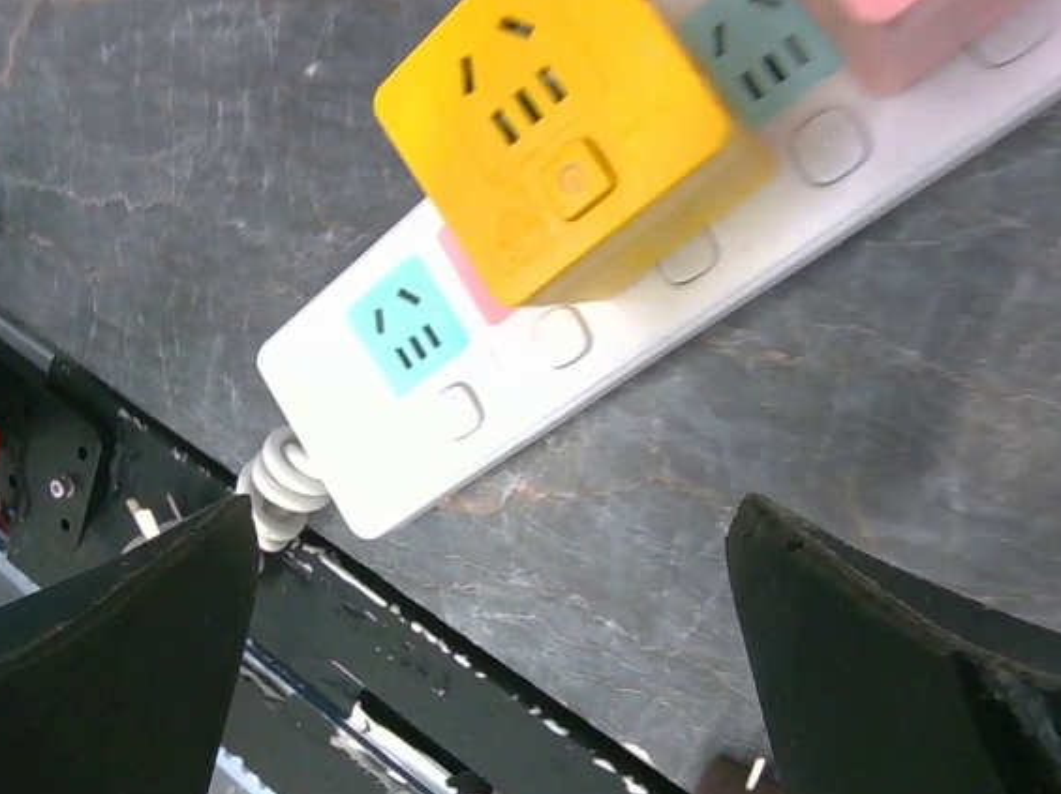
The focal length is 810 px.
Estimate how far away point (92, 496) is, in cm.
36.9
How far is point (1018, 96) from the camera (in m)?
0.176
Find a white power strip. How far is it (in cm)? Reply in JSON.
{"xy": [524, 365], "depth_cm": 23.8}
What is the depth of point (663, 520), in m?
0.259
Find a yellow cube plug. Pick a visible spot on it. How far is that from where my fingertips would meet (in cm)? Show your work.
Where the fingertips would meet: at (492, 511), depth ≈ 15.0 cm
Yellow cube plug: at (579, 152), depth ≈ 15.8 cm
Ahead = object depth - fingertip depth = 15.8 - 15.0 = 0.8 cm
Right of the fingertips ≈ 1.7 cm
Down from the fingertips ≈ -6.9 cm
Total distance = √(ahead² + right² + down²) = √(0.8² + 1.7² + (-6.9)²) = 7.2 cm
